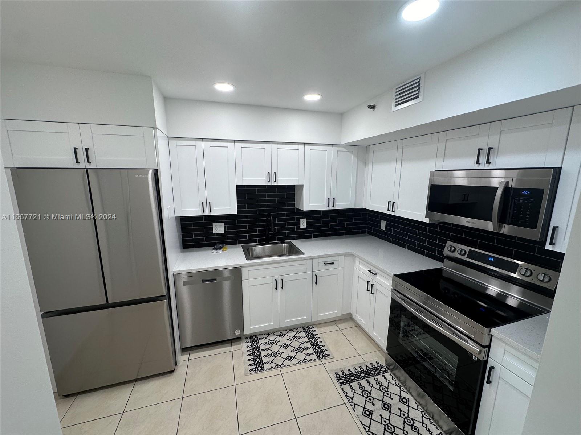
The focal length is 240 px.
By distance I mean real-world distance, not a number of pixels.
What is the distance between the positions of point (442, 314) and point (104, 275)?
2456mm

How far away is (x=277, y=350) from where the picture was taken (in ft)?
7.75

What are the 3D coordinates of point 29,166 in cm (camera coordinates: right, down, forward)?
(-181, -36, 163)

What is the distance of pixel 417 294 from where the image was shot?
1.78 m

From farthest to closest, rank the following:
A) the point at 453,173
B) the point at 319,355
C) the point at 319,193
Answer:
1. the point at 319,193
2. the point at 319,355
3. the point at 453,173

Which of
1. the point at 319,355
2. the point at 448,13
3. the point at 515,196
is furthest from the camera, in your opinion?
the point at 319,355

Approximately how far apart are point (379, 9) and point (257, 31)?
59 cm

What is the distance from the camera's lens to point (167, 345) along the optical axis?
204 centimetres

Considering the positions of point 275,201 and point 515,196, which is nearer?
point 515,196

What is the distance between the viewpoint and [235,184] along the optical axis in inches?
98.5

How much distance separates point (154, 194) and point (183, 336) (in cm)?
139

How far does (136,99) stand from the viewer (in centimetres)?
175

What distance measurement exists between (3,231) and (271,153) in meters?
2.24

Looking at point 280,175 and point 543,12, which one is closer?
point 543,12

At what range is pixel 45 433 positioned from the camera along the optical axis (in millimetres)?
611

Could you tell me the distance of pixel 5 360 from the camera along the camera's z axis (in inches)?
19.5

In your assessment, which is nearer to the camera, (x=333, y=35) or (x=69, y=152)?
(x=333, y=35)

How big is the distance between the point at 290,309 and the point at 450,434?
60.5 inches

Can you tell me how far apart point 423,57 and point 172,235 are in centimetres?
239

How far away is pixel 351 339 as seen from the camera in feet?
8.27

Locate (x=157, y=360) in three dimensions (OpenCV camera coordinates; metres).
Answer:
(-1.15, 1.24, 2.04)

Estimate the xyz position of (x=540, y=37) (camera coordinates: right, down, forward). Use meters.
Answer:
(1.18, -0.85, 1.11)

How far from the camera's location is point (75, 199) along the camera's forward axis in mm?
1656
